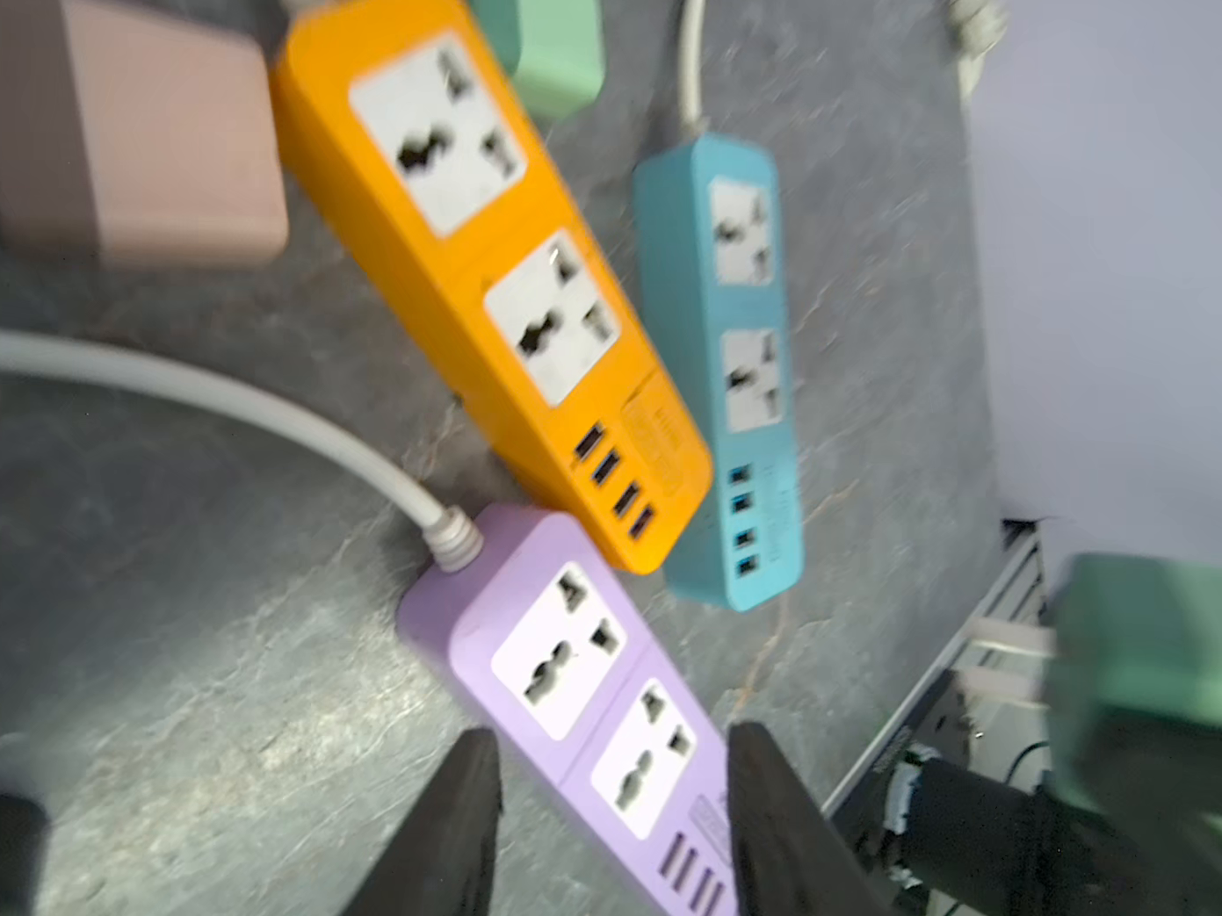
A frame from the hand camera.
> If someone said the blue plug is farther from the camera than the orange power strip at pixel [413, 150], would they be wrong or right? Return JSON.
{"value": "right"}
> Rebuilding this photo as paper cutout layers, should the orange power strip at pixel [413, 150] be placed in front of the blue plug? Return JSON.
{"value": "yes"}
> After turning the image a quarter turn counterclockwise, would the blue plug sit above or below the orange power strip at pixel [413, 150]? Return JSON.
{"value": "above"}
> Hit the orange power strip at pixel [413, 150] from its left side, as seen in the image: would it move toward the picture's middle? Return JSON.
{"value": "yes"}
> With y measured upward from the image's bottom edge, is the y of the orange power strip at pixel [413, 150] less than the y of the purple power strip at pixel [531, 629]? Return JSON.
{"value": "no"}
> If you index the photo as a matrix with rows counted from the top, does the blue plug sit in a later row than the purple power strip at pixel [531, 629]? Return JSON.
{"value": "no"}
